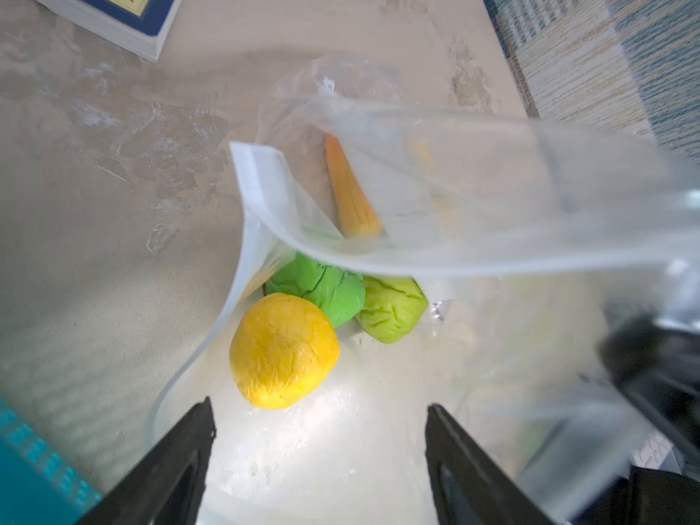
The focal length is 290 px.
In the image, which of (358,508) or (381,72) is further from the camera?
(381,72)

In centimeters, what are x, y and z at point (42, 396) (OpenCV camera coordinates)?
(-18.3, 7.5, 15.8)

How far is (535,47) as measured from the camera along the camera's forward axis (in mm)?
490

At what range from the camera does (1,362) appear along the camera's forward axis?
5.88 inches

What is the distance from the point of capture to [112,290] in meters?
0.18

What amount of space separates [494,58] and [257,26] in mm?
366

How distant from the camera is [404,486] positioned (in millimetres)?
283

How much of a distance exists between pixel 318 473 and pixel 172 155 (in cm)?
26.1

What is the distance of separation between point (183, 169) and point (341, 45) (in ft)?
0.70

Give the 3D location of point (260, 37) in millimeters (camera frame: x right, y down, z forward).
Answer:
(-83, -194, 258)

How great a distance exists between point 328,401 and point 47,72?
305 mm

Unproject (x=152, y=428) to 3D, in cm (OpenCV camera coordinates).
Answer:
(-13.2, 10.3, 18.5)

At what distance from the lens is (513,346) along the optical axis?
0.39 meters

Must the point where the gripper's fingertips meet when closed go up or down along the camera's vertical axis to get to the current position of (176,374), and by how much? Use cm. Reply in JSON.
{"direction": "down", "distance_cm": 2.4}

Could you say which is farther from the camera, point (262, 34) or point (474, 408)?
point (474, 408)

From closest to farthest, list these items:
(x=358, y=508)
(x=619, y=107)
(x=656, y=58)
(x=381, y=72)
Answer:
1. (x=358, y=508)
2. (x=381, y=72)
3. (x=656, y=58)
4. (x=619, y=107)

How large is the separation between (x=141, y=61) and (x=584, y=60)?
0.57 meters

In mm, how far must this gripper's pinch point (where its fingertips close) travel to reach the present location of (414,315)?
156

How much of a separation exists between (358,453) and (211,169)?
0.842 ft

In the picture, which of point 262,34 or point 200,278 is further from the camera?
point 262,34

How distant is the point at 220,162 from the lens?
8.93 inches

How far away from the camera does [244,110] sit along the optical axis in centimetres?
24.2

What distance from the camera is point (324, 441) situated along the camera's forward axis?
24.7 centimetres

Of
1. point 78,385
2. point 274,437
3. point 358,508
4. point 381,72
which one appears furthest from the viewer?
point 381,72

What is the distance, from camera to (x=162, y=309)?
0.20 meters

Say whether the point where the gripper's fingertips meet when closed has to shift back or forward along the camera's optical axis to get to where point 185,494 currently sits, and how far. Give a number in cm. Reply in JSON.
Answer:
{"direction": "back", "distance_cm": 1.7}

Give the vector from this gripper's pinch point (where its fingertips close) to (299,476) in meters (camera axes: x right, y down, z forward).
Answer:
(-0.030, 0.109, 0.138)
